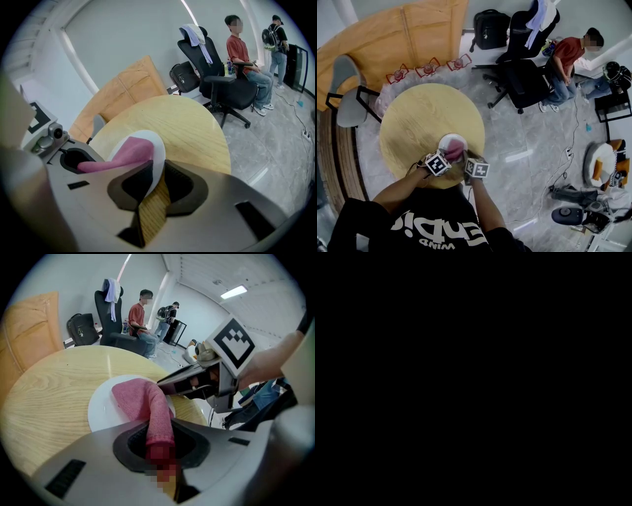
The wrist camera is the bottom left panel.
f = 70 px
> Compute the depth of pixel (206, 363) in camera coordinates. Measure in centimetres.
Around 9.9 centimetres
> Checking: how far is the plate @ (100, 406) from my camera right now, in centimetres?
Around 10.3 centimetres
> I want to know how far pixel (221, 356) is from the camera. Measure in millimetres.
Around 78 millimetres
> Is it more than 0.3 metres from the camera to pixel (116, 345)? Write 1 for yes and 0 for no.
1
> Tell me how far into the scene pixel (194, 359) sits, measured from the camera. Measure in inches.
Around 83.9 inches
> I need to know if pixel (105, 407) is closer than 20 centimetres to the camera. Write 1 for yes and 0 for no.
1
